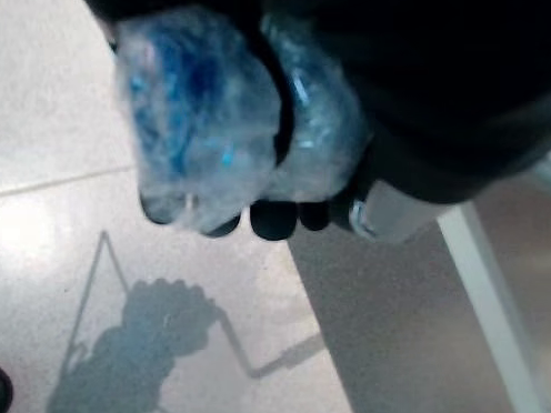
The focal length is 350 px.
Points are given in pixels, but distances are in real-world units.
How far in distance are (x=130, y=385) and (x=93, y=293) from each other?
11.1 centimetres

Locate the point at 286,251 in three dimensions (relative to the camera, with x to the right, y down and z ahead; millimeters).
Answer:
(15, 65, 496)

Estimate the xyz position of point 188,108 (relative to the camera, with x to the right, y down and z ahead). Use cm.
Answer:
(-1.7, -1.9, 6.9)

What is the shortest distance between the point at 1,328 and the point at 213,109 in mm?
402

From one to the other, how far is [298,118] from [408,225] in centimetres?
4.5

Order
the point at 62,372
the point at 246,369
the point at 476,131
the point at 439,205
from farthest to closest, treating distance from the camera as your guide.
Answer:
the point at 246,369, the point at 62,372, the point at 439,205, the point at 476,131

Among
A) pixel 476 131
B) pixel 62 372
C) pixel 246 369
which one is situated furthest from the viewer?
pixel 246 369

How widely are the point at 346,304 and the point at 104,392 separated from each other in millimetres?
336

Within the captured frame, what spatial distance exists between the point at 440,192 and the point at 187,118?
0.059m

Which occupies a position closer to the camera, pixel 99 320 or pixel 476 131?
pixel 476 131

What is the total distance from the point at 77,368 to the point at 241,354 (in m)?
0.185

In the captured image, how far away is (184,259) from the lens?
43.2cm

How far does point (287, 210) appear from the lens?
0.132 metres

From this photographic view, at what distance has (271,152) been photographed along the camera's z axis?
82mm

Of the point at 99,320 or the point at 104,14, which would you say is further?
the point at 99,320

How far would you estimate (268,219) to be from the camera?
5.20 inches

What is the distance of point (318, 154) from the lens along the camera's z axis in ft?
0.292

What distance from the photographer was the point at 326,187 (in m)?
0.096

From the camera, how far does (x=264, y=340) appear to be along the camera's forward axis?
44.1 cm

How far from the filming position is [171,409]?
369mm

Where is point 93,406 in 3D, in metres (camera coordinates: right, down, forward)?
(-0.192, 0.212, 0.340)

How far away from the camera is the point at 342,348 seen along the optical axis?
48.7 centimetres

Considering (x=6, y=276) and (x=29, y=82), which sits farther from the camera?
(x=29, y=82)
